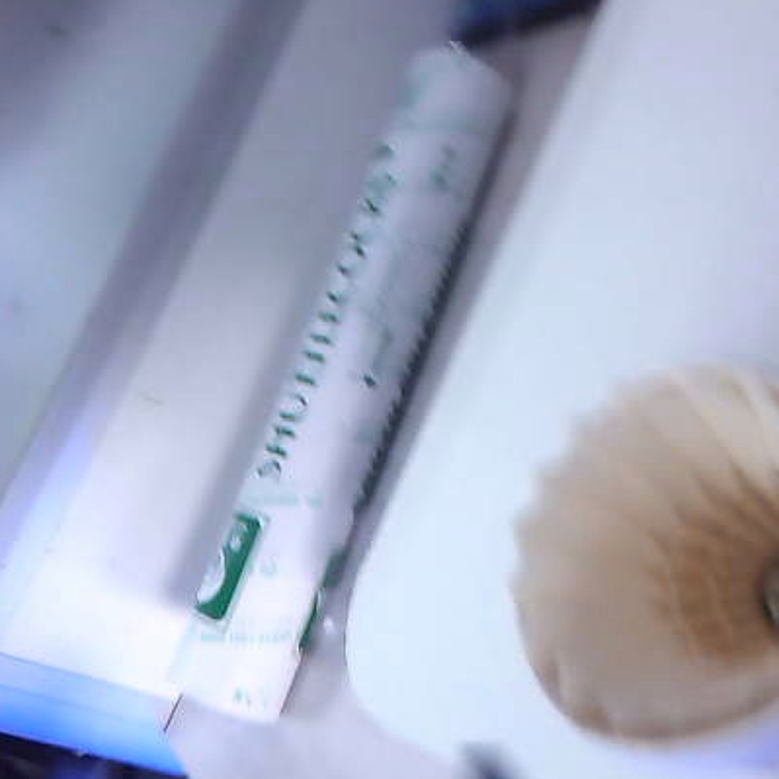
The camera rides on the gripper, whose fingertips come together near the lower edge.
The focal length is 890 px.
Input: Hey, is the hand aimed at the badminton near (x=692, y=533) to within about 4 centimeters? True or false?
Output: false
Input: What's the forward offset of the badminton near (x=692, y=533) from the fingertips along the tool axis (cm)?
Output: About 8.7 centimeters, forward only.
